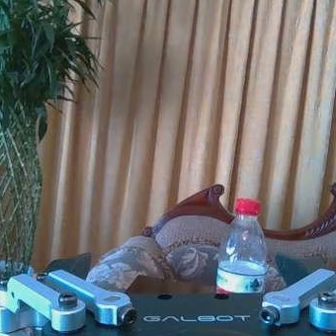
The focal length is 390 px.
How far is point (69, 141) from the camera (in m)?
2.59
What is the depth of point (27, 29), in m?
1.80
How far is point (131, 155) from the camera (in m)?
2.55
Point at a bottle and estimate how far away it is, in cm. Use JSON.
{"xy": [242, 252], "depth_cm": 49.7}
